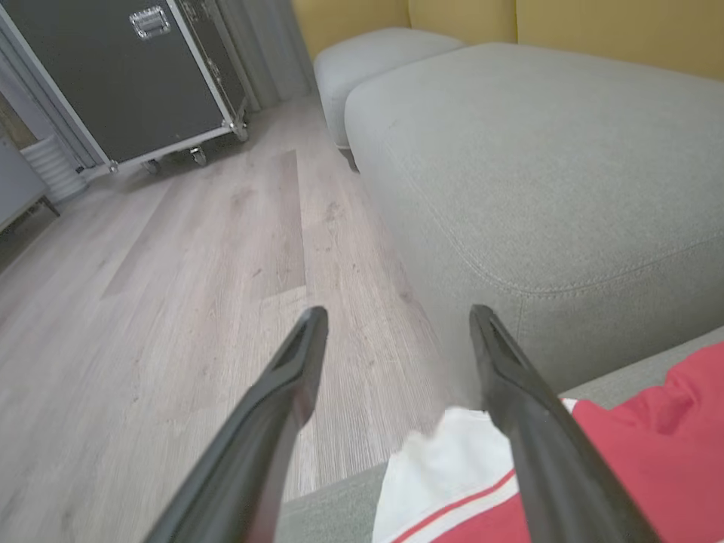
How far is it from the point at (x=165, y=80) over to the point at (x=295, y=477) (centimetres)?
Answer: 201.5 centimetres.
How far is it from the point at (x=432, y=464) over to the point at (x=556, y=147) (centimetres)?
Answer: 42.2 centimetres.
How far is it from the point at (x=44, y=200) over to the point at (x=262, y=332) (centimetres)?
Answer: 208.8 centimetres.
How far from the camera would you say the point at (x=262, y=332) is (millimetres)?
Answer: 914 millimetres.
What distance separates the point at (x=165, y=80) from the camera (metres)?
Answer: 1.906 metres.
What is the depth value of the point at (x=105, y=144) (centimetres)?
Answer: 200.9 centimetres.
